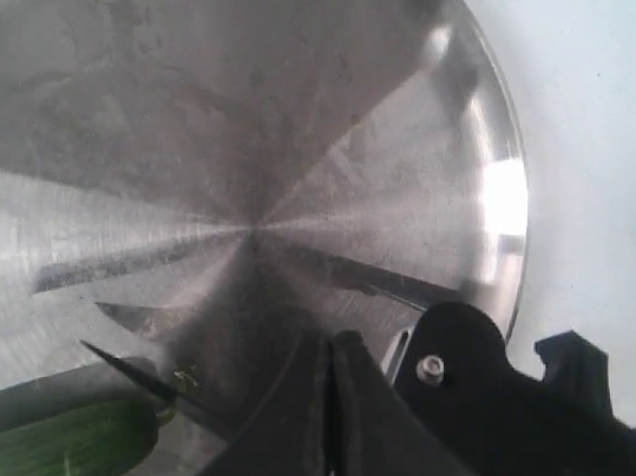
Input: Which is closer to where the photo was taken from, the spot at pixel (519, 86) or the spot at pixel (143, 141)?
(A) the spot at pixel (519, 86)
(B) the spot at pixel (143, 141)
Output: B
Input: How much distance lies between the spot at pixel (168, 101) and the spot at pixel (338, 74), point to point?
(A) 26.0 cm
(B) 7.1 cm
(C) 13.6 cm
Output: B
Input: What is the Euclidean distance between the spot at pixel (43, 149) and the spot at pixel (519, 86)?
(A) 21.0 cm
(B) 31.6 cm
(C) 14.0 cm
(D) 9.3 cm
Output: A
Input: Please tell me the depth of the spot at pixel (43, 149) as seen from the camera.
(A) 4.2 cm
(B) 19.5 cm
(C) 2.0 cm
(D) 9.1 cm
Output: B
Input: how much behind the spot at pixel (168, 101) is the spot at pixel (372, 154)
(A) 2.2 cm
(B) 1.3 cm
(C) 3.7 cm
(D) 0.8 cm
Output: C
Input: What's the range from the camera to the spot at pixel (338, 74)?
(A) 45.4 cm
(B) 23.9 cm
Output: B
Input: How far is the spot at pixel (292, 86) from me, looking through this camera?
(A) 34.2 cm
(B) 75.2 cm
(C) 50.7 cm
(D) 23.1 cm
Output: D
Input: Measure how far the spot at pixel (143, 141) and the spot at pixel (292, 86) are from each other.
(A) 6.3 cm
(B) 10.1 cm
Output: A
